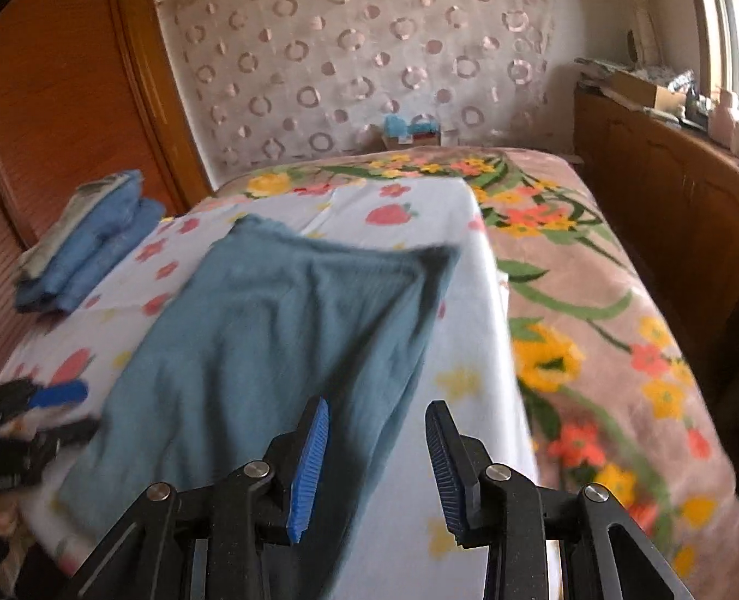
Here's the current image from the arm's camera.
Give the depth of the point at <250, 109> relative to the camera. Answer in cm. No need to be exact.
183 centimetres

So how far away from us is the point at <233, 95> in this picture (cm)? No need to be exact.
176 centimetres

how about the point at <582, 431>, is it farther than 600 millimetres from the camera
no

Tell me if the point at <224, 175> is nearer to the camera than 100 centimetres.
no

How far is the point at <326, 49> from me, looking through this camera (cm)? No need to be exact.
154 centimetres

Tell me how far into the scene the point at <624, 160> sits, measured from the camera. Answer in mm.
1128 millimetres

